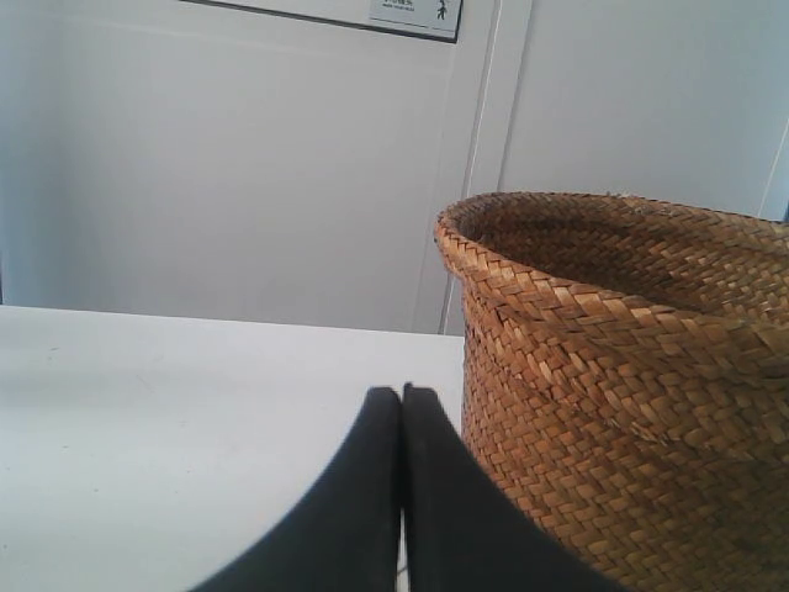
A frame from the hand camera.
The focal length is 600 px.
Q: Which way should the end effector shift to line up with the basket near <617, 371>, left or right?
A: Right
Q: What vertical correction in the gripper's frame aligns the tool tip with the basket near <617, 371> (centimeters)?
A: Down 5.0 cm
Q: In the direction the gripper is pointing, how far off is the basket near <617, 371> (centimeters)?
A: Approx. 10.9 cm
